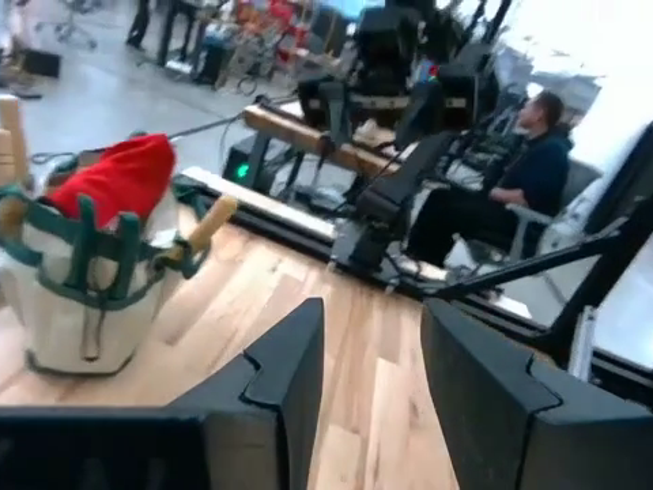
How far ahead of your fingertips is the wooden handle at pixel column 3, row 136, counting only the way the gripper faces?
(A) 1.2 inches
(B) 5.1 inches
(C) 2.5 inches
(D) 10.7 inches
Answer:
D
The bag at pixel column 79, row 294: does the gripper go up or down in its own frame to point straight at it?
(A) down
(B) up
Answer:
A
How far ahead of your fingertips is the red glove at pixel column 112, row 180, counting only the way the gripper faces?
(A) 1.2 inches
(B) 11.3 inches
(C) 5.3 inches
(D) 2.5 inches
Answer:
B
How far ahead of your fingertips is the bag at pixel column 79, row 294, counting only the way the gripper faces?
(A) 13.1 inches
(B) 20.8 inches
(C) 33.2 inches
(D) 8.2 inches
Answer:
D
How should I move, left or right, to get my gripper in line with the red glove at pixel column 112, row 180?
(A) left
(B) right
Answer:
A
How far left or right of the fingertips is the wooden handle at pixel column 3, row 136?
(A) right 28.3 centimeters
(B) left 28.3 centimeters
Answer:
B
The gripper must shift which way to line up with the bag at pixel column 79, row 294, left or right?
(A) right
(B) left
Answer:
B
